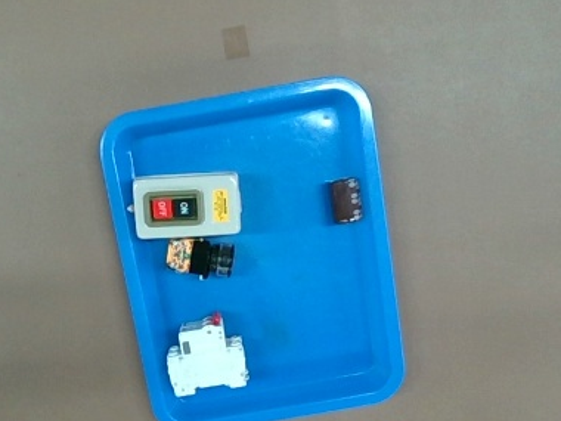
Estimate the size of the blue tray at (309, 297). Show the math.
Real size ≈ 33.2 cm
Opposite edges: (229, 95), (284, 417)
Apparent size = √((284 − 229)² + (417 − 95)²) = 327 px
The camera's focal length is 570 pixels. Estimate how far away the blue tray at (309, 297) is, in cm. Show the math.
Depth = focal length × real size ÷ apparent size = 570 × 33.2 ÷ 327 = 57.9 cm
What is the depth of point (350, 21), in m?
0.56
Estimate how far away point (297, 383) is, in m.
0.62
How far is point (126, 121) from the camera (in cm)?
54.9
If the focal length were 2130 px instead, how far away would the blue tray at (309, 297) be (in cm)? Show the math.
Depth = focal length × real size ÷ apparent size = 2130 × 33.2 ÷ 327 = 216.3 cm
